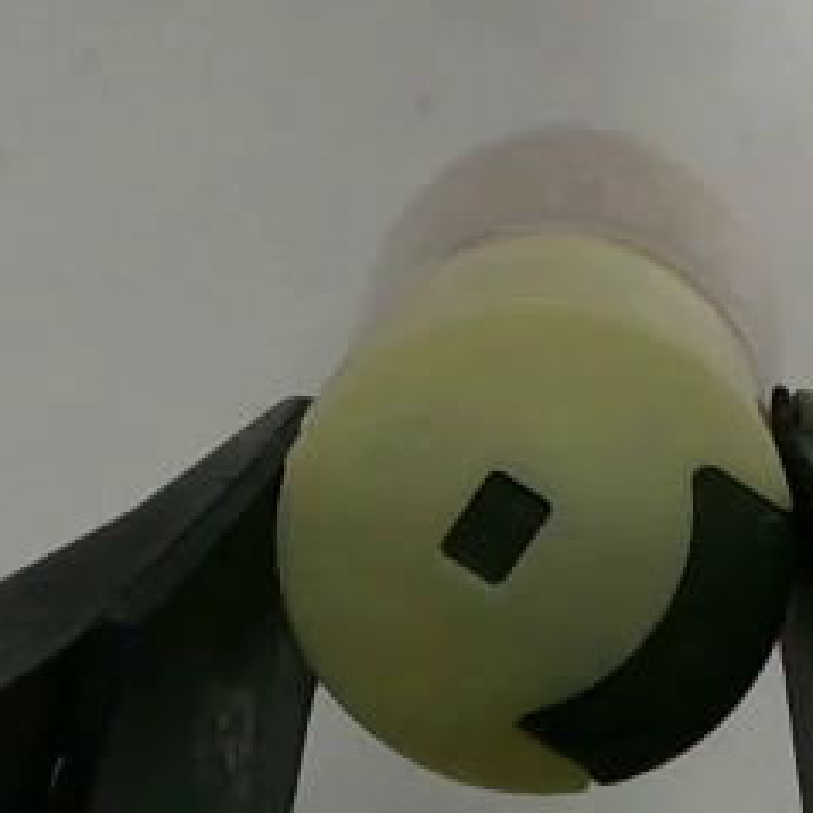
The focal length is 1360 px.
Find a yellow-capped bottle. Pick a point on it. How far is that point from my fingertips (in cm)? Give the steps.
Where the fingertips would meet: at (553, 424), depth ≈ 14.9 cm
Yellow-capped bottle: at (493, 616), depth ≈ 11.2 cm
Ahead = object depth − fingertip depth = 11.2 − 14.9 = -3.7 cm
Right of the fingertips ≈ -0.4 cm
Down from the fingertips ≈ 1.1 cm
Distance = √(ahead² + right² + down²) = √((-3.7)² + (-0.4)² + 1.1²) = 3.9 cm
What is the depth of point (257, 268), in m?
0.32
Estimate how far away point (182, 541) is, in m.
0.10
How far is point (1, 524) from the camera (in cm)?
31.8
